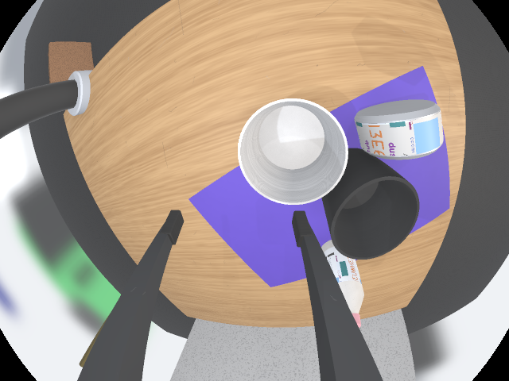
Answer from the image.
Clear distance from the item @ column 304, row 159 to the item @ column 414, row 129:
2.2 cm
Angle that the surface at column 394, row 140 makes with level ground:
40 degrees
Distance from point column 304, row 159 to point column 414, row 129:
11.7 cm
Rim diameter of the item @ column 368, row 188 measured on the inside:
7.8 cm
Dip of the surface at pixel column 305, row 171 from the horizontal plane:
84 degrees
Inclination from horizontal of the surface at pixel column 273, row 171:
86 degrees
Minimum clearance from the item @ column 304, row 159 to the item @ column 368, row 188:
0.7 cm
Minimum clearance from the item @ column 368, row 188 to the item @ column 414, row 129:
0.4 cm
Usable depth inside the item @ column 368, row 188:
8.3 cm
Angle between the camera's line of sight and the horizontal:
61 degrees
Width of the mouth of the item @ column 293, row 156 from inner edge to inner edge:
7.5 cm
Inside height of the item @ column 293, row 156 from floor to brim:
6.6 cm
